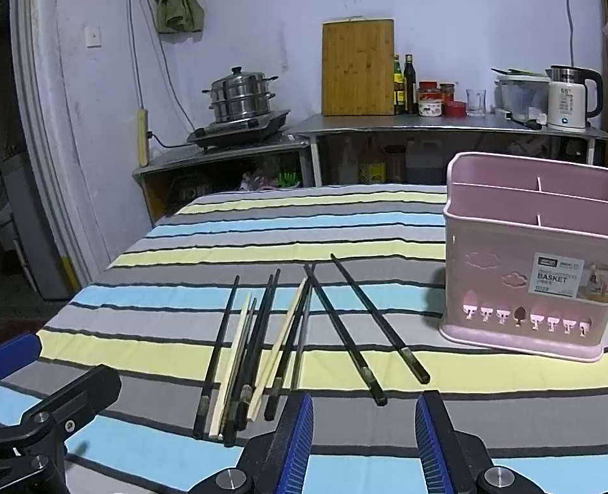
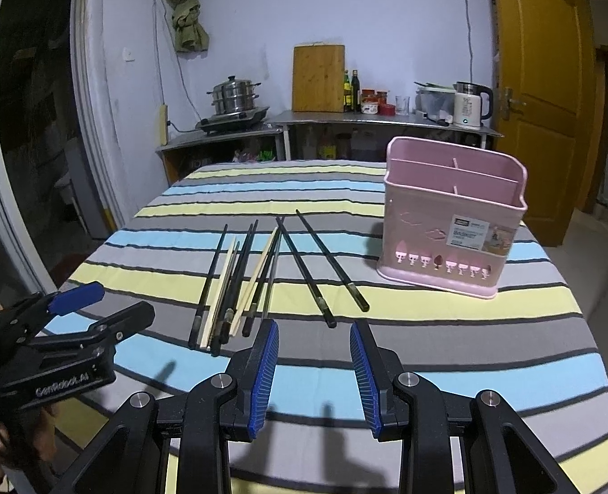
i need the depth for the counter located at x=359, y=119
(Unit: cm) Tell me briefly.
123 cm from the camera.
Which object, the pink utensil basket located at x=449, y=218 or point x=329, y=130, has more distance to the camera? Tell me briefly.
The more distant is point x=329, y=130.
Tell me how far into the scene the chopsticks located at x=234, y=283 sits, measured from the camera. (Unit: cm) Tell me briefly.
The camera is 31 cm from the chopsticks located at x=234, y=283.
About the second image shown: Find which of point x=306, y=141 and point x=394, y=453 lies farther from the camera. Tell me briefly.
point x=306, y=141
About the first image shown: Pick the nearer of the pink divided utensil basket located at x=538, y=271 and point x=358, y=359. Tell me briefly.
Closer: the pink divided utensil basket located at x=538, y=271
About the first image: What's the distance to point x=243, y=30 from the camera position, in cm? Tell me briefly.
166 cm.
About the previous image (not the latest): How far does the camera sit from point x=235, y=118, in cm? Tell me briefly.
It's 152 cm away.
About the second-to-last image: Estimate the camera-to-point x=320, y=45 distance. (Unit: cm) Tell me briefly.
I'd say 163 cm.
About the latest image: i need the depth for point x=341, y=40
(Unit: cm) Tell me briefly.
Around 132 cm.
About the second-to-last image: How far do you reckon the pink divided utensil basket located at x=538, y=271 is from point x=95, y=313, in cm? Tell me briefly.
Somewhere around 48 cm.
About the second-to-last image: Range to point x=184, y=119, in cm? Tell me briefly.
About 184 cm.
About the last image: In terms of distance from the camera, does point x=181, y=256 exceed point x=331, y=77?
No.
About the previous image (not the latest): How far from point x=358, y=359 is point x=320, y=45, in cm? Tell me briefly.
166 cm or so.
